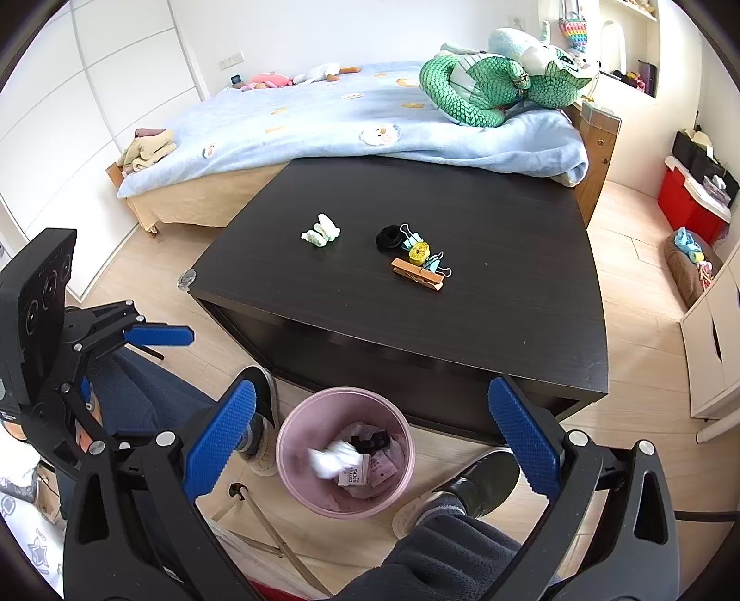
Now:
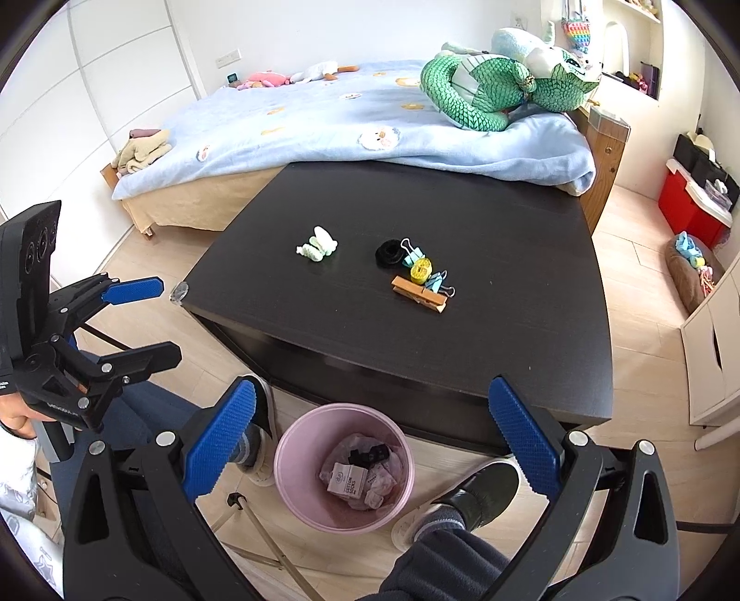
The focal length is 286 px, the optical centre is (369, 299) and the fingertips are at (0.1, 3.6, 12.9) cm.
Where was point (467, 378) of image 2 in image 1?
[464, 353]
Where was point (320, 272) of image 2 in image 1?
[323, 257]
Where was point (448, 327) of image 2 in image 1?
[445, 304]
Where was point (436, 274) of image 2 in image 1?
[434, 255]
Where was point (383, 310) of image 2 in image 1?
[383, 290]
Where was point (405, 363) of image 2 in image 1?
[404, 338]
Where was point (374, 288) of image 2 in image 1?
[375, 270]
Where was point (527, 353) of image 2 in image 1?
[522, 331]
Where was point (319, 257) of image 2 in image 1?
[323, 242]
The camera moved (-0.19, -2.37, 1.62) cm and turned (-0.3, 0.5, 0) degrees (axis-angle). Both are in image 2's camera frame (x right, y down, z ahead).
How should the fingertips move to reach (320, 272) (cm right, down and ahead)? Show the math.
Match in image 1: (323, 257)
Lens distortion: small
Corrected for the turn = (323, 257) rotated by (0.3, -0.5, 0) degrees = (320, 255)
Disparity in y = 255 - 272 = -17 px
Pixels from centre = 255 - 299 = -44 px
Depth = (focal length * move down - pixels from centre * move ahead) / disparity = (286 * (-2.37) - (-44) * 1.62) / (-17) = (-677.82 - (-71.28)) / (-17) = -606.54 / (-17) = 35.7 cm
Right of the camera ~ -6.2 cm
Down from the camera ~ -3.5 cm
From the fingertips = (right, down, depth) - fingertips = (-6.2, -3.5, 35.7) - (0.1, 3.6, 12.9) = (-6.3, -7.1, 22.8) cm
Between the fingers? no
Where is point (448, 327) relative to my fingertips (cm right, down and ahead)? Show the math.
Match in image 1: (445, 304)
Lens distortion: small
Corrected for the turn = (445, 304) rotated by (0.3, -0.5, 0) degrees = (442, 302)
Disparity in y = 302 - 327 = -25 px
Pixels from centre = 302 - 299 = 3 px
Depth = (focal length * move down - pixels from centre * move ahead) / disparity = (286 * (-2.37) - 3 * 1.62) / (-25) = (-677.82 - 4.86) / (-25) = -682.68 / (-25) = 27.3 cm
Right of the camera ~ 7.8 cm
Down from the camera ~ 2.7 cm
From the fingertips = (right, down, depth) - fingertips = (7.8, 2.7, 27.3) - (0.1, 3.6, 12.9) = (7.7, -0.9, 14.4) cm
Between the fingers? no
